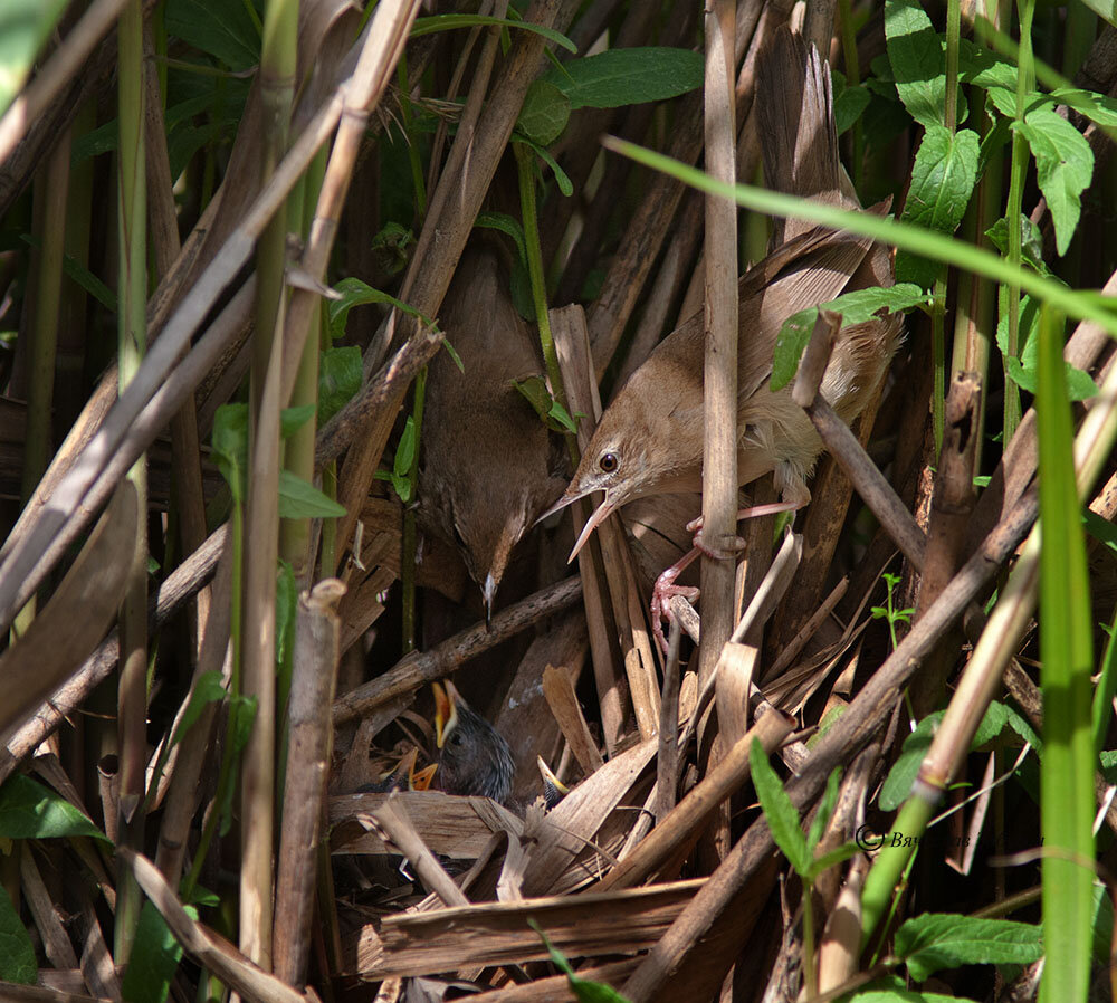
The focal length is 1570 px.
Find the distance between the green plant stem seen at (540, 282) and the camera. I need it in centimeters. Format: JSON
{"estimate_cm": 40.5}

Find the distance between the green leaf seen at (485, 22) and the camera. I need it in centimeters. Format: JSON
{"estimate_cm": 34.6}

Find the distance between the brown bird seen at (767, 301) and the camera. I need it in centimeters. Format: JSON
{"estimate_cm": 41.7}

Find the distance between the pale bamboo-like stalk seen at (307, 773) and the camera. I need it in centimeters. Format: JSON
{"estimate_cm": 30.2}

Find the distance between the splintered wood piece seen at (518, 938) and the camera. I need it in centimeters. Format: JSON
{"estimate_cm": 33.0}

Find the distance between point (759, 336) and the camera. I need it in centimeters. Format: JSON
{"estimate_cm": 42.0}

